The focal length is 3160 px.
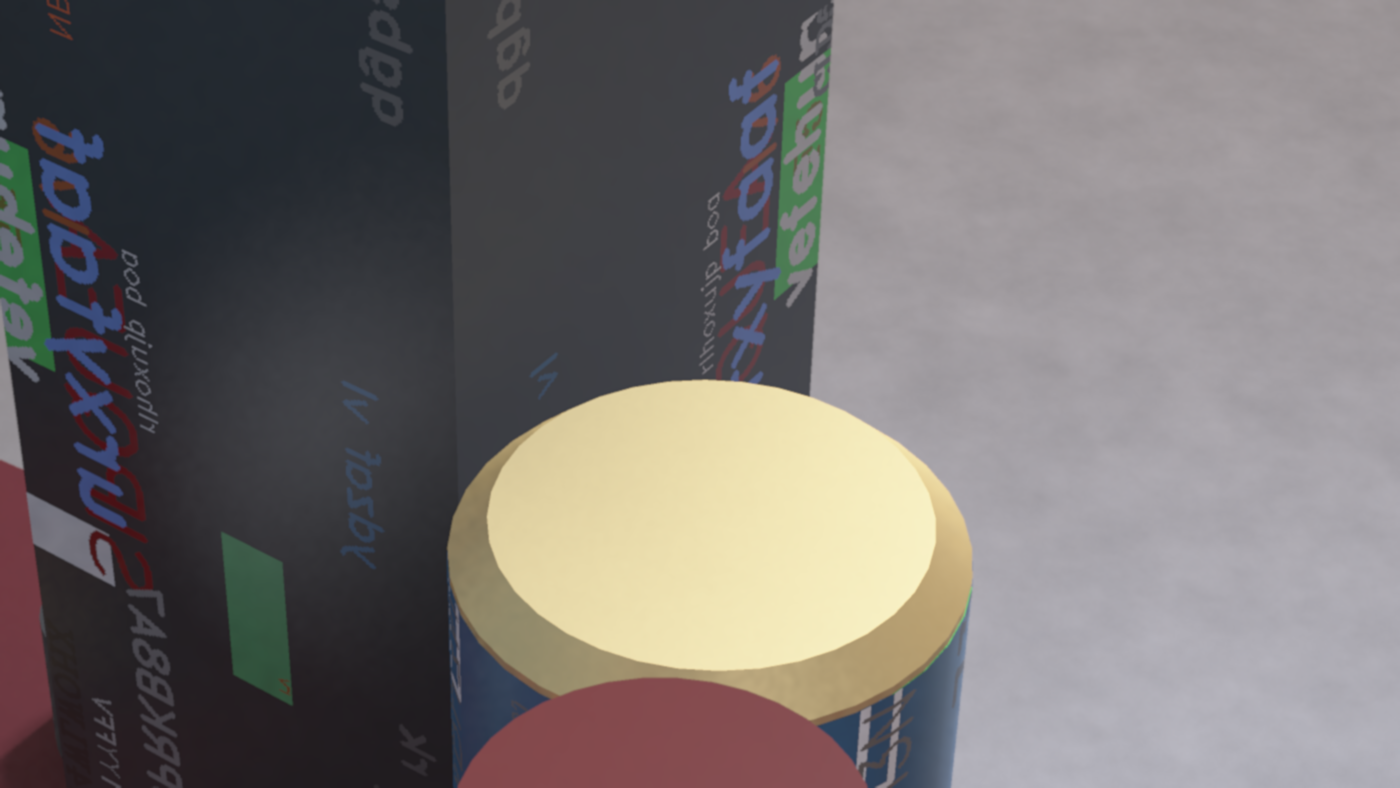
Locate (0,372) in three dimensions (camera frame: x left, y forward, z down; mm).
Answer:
(421, 1898, -13)

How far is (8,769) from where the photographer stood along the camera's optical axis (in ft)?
1.553

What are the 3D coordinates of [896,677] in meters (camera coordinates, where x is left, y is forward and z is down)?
(-0.019, 0.304, 0.027)

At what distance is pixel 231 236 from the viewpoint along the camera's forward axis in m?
0.347

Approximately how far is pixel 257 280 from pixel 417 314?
0.92 inches

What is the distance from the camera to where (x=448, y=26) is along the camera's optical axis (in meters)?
0.310

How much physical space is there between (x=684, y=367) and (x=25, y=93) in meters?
0.084

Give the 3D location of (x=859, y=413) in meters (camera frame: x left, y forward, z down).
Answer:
(-0.095, 1.889, 0.012)

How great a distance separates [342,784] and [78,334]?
65 millimetres

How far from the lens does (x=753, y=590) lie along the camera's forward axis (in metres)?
0.308

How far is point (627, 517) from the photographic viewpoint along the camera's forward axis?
316mm

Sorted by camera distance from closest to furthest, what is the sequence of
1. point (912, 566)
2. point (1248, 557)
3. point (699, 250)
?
point (912, 566), point (699, 250), point (1248, 557)

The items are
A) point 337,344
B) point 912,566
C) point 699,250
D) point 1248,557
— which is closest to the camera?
point 912,566

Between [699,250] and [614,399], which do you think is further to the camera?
[699,250]

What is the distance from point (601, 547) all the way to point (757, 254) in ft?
0.272

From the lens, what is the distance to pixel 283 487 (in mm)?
365

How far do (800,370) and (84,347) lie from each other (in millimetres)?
93

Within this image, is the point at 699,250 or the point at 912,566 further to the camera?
the point at 699,250

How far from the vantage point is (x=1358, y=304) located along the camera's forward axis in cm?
199.0

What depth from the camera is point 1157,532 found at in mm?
1809

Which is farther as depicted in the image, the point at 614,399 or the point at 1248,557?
the point at 1248,557

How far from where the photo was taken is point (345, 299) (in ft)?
1.117

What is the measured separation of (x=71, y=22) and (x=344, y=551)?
6.8cm
